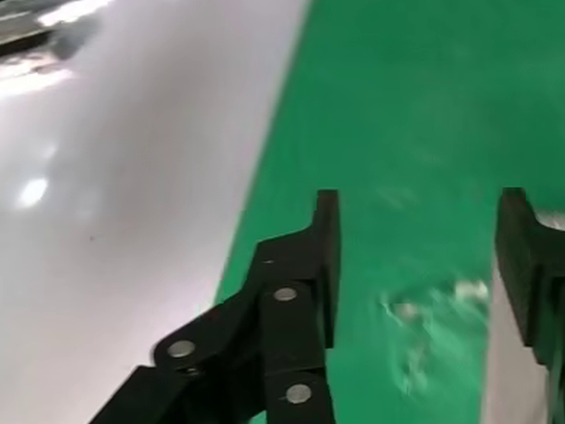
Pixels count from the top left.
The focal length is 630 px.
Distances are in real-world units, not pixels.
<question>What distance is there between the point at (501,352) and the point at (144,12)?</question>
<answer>roughly 47.6 cm</answer>
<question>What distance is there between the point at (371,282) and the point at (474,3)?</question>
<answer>roughly 14.3 cm</answer>
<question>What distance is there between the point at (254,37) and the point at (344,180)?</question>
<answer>roughly 27.1 cm</answer>
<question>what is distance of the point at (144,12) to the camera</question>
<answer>roughly 58.1 cm</answer>
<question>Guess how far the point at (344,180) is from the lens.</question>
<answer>roughly 27.4 cm</answer>
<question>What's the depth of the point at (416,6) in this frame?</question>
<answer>roughly 30.1 cm</answer>
